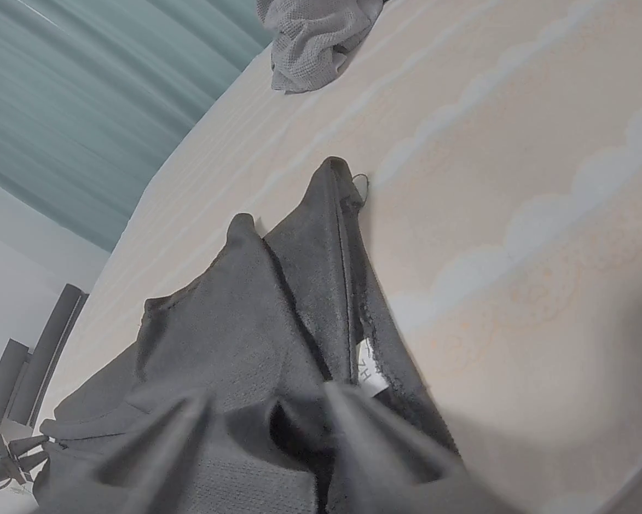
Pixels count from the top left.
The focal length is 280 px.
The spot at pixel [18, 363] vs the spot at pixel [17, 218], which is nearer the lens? the spot at pixel [18, 363]
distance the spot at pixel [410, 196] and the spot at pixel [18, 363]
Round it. 98 inches
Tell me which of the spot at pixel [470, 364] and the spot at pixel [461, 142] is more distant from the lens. the spot at pixel [461, 142]
